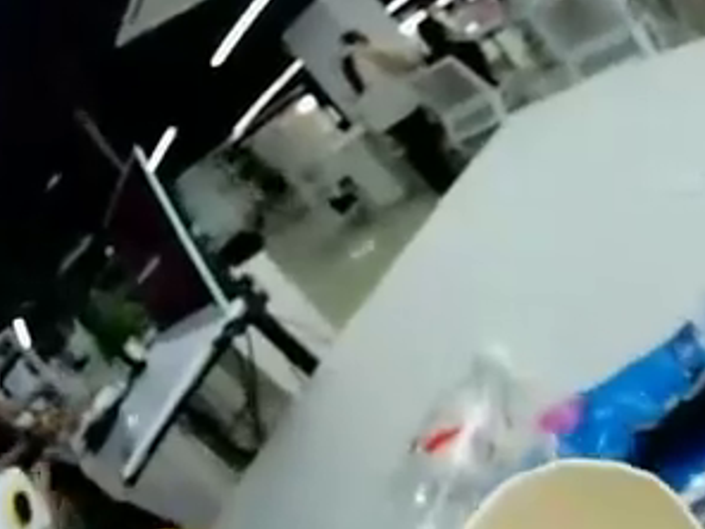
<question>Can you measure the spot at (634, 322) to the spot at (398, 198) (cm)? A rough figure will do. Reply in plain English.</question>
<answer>The spot at (634, 322) and the spot at (398, 198) are 399 centimetres apart.</answer>
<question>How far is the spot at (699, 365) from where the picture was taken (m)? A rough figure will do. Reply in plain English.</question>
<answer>The spot at (699, 365) appears at a camera distance of 0.22 metres.</answer>
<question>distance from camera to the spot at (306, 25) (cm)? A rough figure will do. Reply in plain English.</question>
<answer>The spot at (306, 25) has a depth from the camera of 481 centimetres.</answer>
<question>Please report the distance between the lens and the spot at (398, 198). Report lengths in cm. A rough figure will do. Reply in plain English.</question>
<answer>The spot at (398, 198) lies at roughly 428 centimetres from the camera.</answer>
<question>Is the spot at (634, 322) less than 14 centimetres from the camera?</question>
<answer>nope</answer>
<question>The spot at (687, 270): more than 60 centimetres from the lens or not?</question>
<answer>nope</answer>
